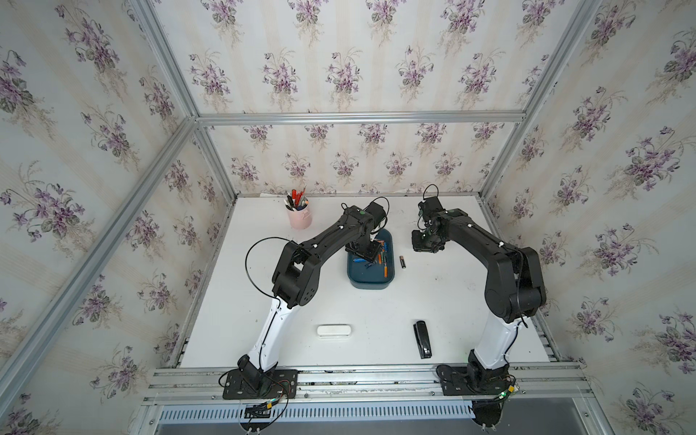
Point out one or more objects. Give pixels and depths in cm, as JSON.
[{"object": "black stapler", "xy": [422, 335], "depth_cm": 80.7}, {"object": "pink pen cup", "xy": [302, 218], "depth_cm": 103.9}, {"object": "white eraser box", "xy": [329, 330], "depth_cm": 80.9}]
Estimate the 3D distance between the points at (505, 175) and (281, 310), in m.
1.058
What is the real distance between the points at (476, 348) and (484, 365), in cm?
3.8
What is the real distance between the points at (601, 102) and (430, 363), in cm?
87.7
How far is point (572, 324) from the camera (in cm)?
81.3
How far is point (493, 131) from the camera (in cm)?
104.0
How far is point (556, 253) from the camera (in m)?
0.882
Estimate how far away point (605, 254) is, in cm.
72.5
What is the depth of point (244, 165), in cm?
114.2
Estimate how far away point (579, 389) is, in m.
0.745
